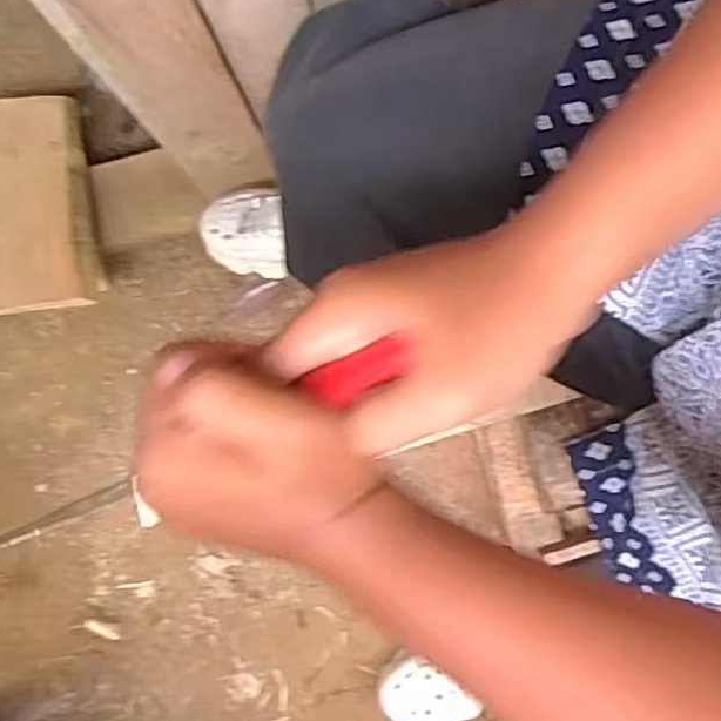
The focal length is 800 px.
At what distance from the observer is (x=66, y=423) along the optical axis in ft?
3.92

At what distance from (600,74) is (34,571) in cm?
107.6

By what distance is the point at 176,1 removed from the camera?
607 millimetres

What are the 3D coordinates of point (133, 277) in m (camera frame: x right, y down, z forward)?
(-0.349, -0.128, 1.236)

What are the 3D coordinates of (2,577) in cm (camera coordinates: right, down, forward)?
(-50.2, 30.4, 115.7)

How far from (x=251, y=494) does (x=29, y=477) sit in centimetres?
99.4

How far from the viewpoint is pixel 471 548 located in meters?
0.30

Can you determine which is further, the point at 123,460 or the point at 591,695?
the point at 123,460

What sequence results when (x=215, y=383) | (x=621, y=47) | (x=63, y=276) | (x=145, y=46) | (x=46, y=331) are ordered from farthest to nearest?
(x=46, y=331) → (x=63, y=276) → (x=145, y=46) → (x=621, y=47) → (x=215, y=383)

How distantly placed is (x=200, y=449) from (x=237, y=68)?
54.9 cm

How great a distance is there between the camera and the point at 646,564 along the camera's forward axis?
478 mm

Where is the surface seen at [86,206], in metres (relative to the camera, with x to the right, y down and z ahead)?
(-0.393, -0.222, 1.153)

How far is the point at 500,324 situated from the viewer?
10.88 inches

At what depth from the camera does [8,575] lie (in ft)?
3.81

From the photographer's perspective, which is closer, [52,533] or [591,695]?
[591,695]

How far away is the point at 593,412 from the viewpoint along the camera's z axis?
49.6cm

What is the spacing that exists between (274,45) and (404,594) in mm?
572

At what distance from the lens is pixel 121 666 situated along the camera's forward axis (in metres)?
1.18

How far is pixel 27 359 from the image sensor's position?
121.7cm

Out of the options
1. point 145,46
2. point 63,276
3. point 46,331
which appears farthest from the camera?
point 46,331

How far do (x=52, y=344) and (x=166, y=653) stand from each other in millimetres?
486

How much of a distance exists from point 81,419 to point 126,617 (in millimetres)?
293

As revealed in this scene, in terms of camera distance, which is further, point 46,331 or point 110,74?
point 46,331
